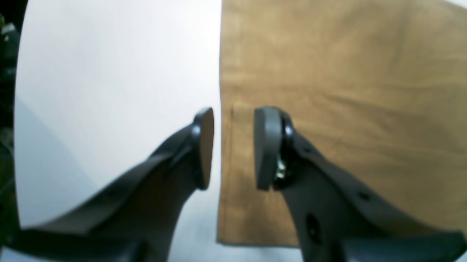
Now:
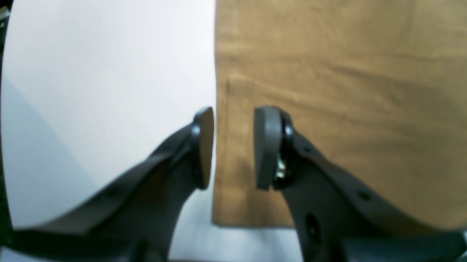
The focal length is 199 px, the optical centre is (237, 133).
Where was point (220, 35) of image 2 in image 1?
[225, 66]
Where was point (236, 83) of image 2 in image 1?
[239, 110]
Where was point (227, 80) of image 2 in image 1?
[231, 107]
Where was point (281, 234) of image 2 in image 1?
[284, 252]
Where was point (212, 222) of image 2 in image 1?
[217, 241]
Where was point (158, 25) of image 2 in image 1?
[168, 57]
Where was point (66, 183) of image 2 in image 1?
[80, 201]
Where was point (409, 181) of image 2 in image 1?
[403, 202]
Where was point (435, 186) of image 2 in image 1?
[428, 207]
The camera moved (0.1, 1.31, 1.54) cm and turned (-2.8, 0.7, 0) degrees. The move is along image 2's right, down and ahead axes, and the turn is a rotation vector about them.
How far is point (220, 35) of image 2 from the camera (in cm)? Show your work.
In image 1: (225, 66)
Lens distortion: small
Corrected for the turn = (225, 66) rotated by (2.8, -0.7, 0) degrees = (222, 55)
Disparity in y = 55 - 35 = 20 px
Pixels from centre = 55 - 133 = -78 px
Depth = (focal length * move down - pixels from centre * move ahead) / disparity = (199 * 1.31 - (-78) * 1.54) / 20 = (260.69 - (-120.12)) / 20 = 380.81 / 20 = 19.0 cm
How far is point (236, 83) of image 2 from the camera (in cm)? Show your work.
In image 1: (239, 110)
Lens distortion: small
Corrected for the turn = (239, 110) rotated by (2.8, -0.7, 0) degrees = (237, 100)
Disparity in y = 100 - 83 = 17 px
Pixels from centre = 100 - 133 = -33 px
Depth = (focal length * move down - pixels from centre * move ahead) / disparity = (199 * 1.31 - (-33) * 1.54) / 17 = (260.69 - (-50.82)) / 17 = 311.51 / 17 = 18.3 cm
